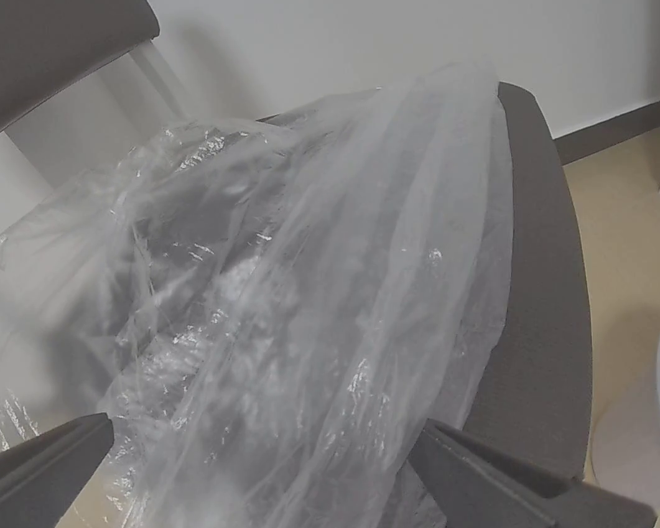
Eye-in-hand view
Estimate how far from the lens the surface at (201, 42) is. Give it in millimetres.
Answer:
436 millimetres
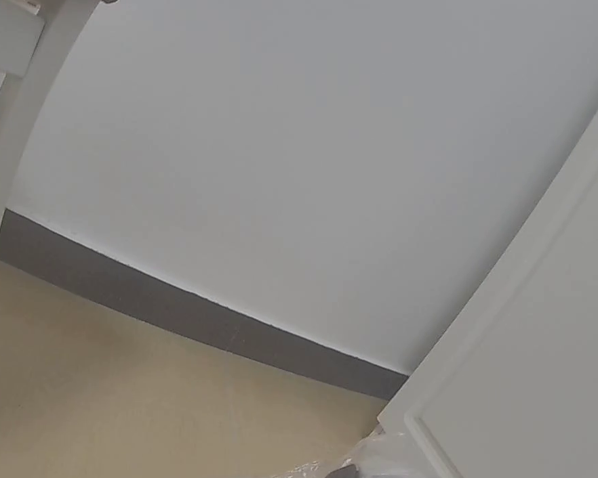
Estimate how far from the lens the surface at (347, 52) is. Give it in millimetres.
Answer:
571 millimetres
